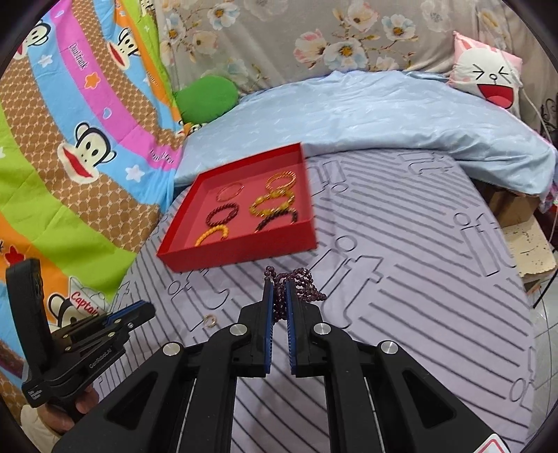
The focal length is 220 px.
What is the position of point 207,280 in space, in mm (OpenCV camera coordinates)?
(-105, 66, 296)

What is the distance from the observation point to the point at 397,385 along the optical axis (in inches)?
1.71

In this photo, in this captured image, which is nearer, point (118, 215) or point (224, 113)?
point (118, 215)

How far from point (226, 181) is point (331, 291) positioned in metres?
0.350

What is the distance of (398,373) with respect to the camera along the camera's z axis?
48 millimetres

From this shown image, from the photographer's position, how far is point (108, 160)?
450 mm

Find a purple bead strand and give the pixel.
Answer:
[296, 282]

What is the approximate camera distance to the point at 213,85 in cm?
90.3

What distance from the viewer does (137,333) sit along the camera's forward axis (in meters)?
0.263

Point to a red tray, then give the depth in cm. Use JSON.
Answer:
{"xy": [240, 252], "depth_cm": 28.0}

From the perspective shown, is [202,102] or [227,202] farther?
[202,102]

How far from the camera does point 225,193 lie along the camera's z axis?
0.448 meters

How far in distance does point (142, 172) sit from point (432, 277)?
0.703 m

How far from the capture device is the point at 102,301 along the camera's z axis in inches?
13.75

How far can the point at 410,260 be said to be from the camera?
0.215 m

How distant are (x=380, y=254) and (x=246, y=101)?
41.88 inches

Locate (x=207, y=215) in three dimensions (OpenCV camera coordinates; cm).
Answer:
(-14.5, -3.7, 41.2)

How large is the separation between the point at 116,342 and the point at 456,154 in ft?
1.974
